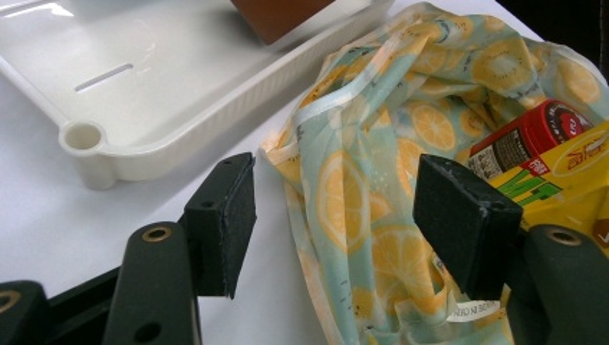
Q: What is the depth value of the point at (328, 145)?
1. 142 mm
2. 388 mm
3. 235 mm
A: 1
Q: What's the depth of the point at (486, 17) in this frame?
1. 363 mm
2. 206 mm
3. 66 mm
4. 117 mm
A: 2
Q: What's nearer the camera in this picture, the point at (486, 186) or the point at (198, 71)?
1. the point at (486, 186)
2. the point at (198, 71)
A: 1
